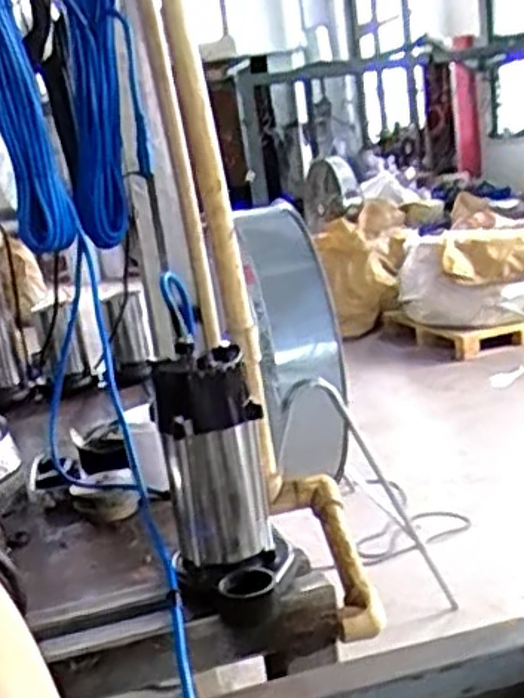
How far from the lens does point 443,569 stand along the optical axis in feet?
8.19

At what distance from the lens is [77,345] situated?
1.75 meters

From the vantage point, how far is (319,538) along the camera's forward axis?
1130 millimetres

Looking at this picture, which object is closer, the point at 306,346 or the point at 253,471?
the point at 253,471

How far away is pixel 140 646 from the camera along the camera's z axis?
0.80 meters

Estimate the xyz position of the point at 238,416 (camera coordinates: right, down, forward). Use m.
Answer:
(-0.022, 0.063, 0.810)

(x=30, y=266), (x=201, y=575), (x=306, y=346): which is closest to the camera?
(x=201, y=575)

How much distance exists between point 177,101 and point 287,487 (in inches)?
19.79

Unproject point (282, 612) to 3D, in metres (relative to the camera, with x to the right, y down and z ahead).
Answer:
(0.020, 0.256, 0.841)

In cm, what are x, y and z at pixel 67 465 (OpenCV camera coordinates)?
(-27.4, 16.5, 123.2)

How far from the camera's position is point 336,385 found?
6.847 feet

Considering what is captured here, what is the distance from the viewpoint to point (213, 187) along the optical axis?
1.07 meters

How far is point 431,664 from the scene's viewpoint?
0.71 m

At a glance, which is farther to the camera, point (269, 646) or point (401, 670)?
point (269, 646)

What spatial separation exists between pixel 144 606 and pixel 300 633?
0.16 m

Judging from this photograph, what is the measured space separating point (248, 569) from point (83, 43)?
2.022ft

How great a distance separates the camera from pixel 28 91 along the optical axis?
0.98 m

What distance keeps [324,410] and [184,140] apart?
1109 mm

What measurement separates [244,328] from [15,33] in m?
0.42

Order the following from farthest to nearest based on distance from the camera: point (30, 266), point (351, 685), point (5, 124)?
point (30, 266) > point (5, 124) > point (351, 685)

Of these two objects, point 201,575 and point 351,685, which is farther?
point 201,575

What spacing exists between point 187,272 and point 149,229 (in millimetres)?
157

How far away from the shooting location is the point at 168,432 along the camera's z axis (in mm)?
794
